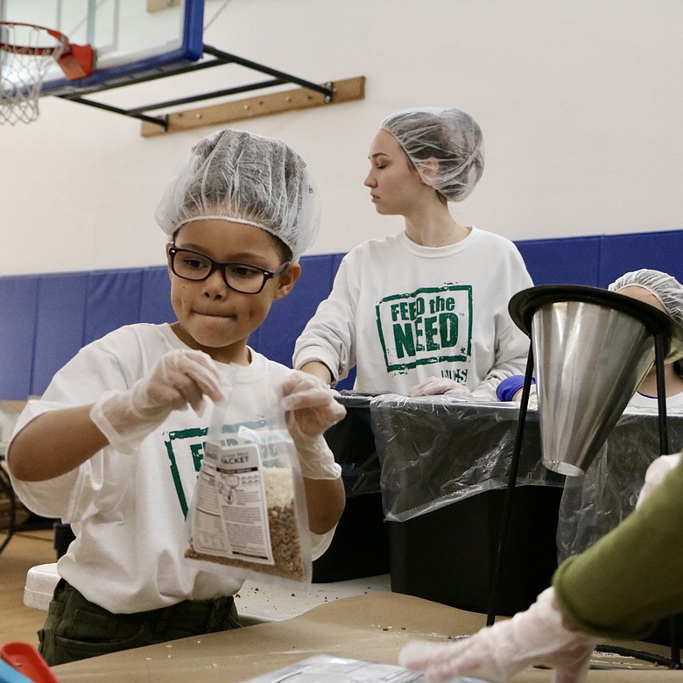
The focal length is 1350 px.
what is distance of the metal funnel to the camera about 179cm
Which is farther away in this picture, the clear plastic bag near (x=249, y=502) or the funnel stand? the funnel stand
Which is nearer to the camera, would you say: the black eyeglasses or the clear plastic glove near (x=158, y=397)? the clear plastic glove
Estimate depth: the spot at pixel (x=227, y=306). about 188cm
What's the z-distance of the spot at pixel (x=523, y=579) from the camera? about 208cm
